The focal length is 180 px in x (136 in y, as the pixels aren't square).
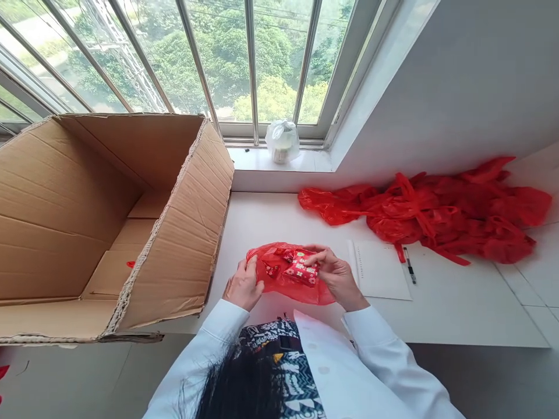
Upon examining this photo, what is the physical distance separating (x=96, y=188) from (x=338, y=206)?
2.603 ft

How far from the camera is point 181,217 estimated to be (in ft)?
0.945

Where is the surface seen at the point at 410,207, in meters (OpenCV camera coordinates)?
(0.410, -0.007, 0.609)

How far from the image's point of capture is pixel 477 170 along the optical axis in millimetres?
621

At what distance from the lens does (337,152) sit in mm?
648

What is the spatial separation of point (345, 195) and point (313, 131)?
351mm

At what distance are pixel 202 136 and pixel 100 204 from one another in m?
0.439

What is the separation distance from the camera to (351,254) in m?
0.639

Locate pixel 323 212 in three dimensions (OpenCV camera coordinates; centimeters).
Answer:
(15.8, 1.3, 68.2)

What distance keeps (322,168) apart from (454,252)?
23.52 inches

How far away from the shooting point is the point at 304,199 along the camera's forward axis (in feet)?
2.207

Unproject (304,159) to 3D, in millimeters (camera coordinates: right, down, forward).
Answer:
(91, -245, 685)

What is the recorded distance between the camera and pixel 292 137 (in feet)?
1.732

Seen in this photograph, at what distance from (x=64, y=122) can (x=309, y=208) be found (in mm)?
733

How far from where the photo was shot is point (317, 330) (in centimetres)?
34.2

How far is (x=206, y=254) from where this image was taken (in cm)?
36.0

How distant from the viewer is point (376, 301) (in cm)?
54.3

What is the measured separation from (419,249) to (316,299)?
47.6cm

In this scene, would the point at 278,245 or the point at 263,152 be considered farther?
the point at 263,152
